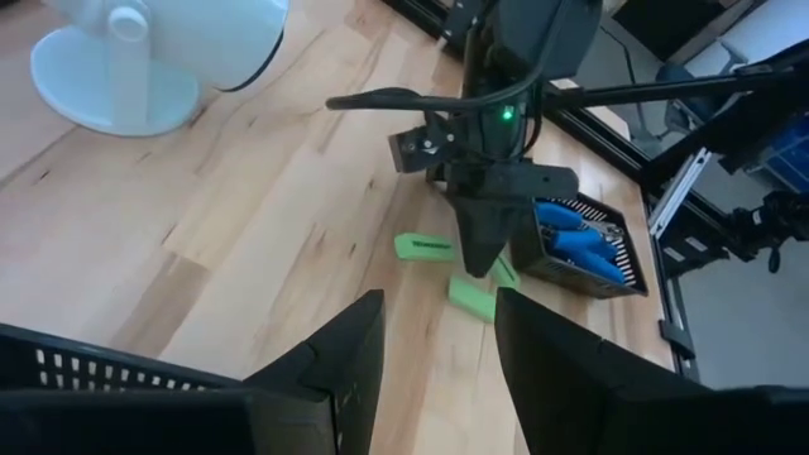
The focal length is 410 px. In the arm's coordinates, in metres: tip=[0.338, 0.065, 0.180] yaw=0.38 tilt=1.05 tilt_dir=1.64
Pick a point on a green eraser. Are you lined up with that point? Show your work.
Green eraser: pixel (420, 247)
Spot straight below the gripper: (277, 427)
Error right in the image ≈ 0.101 m
Error up in the image ≈ 0.160 m
Image right, in the arm's axes = (cos(yaw), sin(yaw)) = (cos(0.38), sin(0.38)) = (0.929, 0.371)
Image up, in the arm's axes = (-sin(yaw), cos(yaw)) = (-0.371, 0.929)
Move = error right * image right + error up * image up = 0.101 * (0.929, 0.371) + 0.160 * (-0.371, 0.929) = (0.034, 0.186) m
Goal = tip + move = (0.338, 0.065) + (0.034, 0.186) = (0.372, 0.251) m
Length of the move = sqrt(0.034^2 + 0.186^2) = 0.189 m
Lined up (within 0.02 m)? 0.189 >= 0.02, so no
